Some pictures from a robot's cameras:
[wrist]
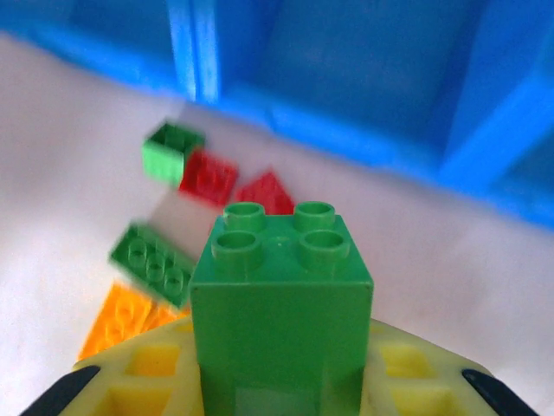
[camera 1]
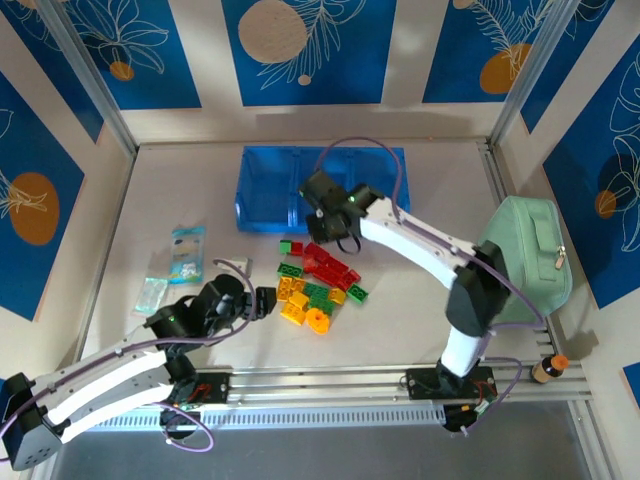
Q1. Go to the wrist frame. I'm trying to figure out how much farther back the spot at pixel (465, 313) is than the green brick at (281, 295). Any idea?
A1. 17.8 cm

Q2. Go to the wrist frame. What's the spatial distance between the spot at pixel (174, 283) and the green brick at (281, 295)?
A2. 19.0 cm

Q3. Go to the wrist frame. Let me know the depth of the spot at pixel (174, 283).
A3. 23.4 cm

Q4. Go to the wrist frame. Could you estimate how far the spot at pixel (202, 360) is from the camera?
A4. 6.7 cm

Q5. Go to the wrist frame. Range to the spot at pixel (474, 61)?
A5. 20.1 cm

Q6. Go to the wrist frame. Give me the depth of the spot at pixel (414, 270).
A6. 24.2 cm

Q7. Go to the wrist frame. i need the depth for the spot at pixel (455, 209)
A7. 24.0 cm

